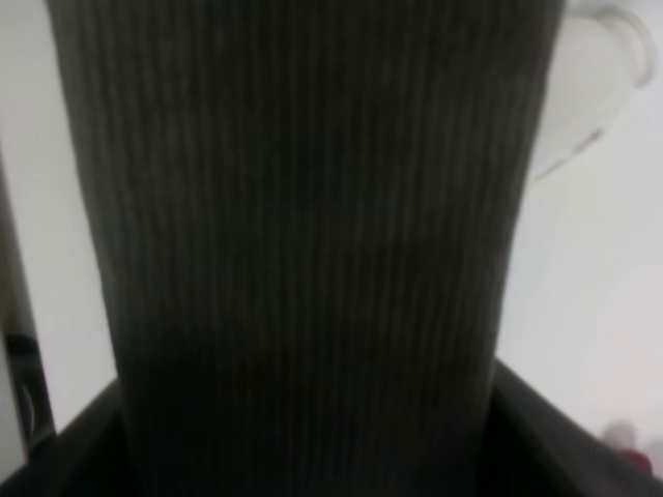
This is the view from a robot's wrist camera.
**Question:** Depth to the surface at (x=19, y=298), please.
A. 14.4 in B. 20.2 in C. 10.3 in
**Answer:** C

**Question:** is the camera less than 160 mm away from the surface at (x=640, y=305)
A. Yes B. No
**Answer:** B

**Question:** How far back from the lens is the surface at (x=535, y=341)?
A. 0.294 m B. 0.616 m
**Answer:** A

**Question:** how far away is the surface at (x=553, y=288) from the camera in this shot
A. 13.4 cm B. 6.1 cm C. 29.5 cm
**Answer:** C

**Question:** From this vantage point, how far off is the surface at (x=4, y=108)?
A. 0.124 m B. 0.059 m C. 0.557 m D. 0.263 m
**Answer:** D

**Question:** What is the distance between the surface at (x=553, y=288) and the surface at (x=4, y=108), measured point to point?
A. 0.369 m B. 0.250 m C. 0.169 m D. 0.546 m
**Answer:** B

